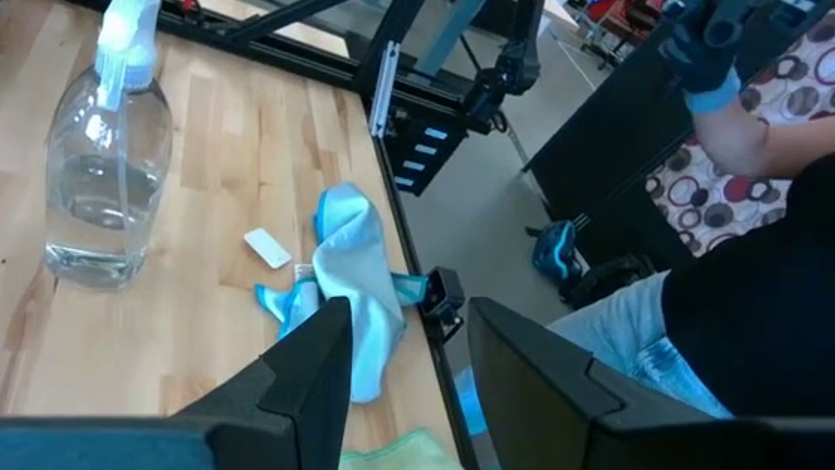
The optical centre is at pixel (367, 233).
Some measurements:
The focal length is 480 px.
1. What are the coordinates, in cm, of the white tag in a camera-centered frame with axes x right, y down, z forward?
(-10.6, 1.8, 52.0)
2. Taking the point where the gripper's fingers meet when closed as the origin, give the x, y, z location of the bottle in cm along the camera axes, x right, y down, z forward.
(-17.3, -8.2, 19.4)
